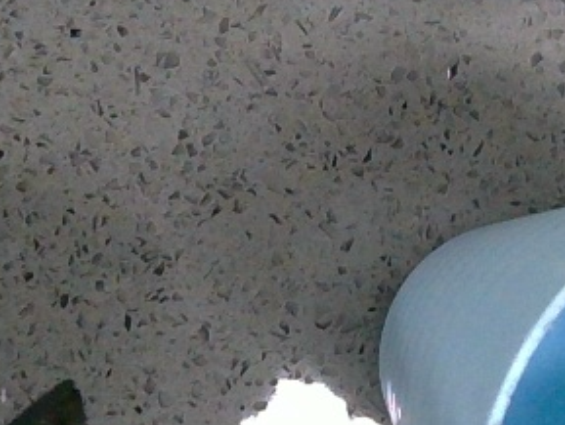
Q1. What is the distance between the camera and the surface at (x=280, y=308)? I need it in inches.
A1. Depth: 6.3 inches.

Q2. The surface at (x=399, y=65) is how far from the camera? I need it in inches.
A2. That's 6.5 inches.

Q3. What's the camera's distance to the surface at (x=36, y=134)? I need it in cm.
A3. The surface at (x=36, y=134) sits about 15.3 centimetres away.

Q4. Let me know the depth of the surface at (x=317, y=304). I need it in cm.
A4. It's roughly 16.2 centimetres from the lens.

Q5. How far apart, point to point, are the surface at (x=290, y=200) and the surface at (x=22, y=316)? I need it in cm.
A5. I'd say 5.8 centimetres.

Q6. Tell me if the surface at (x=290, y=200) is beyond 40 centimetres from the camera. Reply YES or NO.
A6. NO

